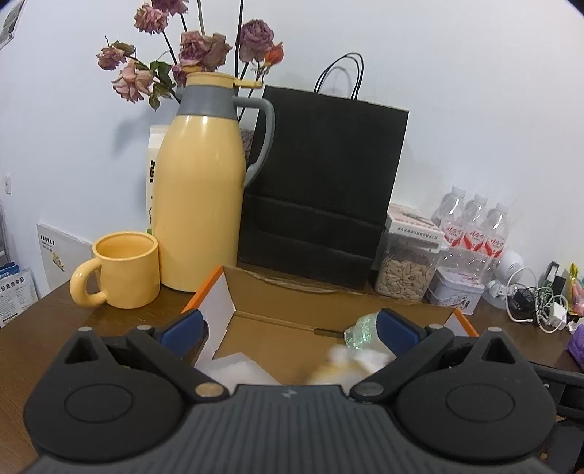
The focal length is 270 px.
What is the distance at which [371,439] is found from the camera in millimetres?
42

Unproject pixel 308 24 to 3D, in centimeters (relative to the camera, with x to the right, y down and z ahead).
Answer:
(3.8, -46.6, 43.9)

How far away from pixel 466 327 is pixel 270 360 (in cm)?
25.0

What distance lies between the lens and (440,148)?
1.589 feet

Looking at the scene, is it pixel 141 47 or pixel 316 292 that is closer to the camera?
pixel 316 292

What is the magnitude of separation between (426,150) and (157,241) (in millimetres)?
528

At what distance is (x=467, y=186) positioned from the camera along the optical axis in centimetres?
49.7

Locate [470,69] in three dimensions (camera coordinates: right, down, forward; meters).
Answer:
(0.391, -0.380, 0.403)

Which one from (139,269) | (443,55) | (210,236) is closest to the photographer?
(139,269)

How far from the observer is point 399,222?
15.73 inches

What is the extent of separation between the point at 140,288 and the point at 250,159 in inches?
11.12

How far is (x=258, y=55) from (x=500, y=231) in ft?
1.933

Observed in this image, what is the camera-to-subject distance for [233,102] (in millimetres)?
333

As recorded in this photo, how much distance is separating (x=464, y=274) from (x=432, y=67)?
43.8 centimetres

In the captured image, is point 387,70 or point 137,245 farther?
point 387,70

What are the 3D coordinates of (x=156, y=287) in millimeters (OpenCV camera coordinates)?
(-188, 62, 349)

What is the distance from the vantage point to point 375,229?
447mm

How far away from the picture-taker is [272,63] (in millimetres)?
301

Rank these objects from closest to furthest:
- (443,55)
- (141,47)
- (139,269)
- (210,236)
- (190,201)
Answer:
(139,269) < (190,201) < (210,236) < (443,55) < (141,47)

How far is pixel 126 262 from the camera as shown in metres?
0.289

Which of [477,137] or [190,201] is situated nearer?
[190,201]

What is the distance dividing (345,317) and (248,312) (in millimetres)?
129

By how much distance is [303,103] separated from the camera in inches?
16.47
